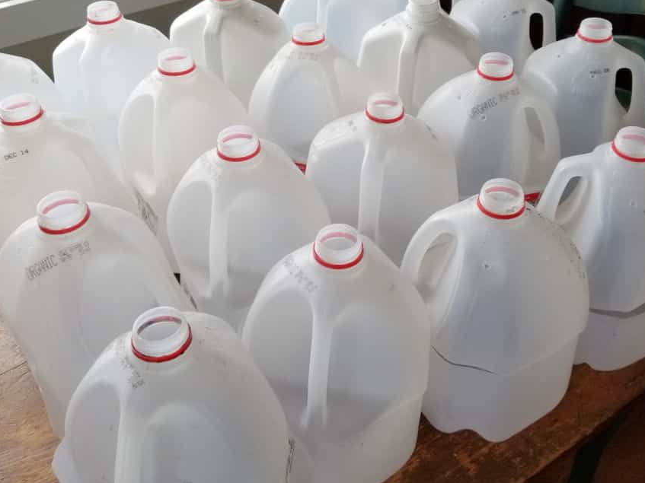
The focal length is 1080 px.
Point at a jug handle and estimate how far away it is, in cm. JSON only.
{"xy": [636, 90], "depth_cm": 124.4}
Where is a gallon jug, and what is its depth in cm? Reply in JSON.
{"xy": [342, 364], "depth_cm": 92.1}
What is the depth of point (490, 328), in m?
0.960
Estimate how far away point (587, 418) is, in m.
1.032
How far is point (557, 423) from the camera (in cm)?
102.9
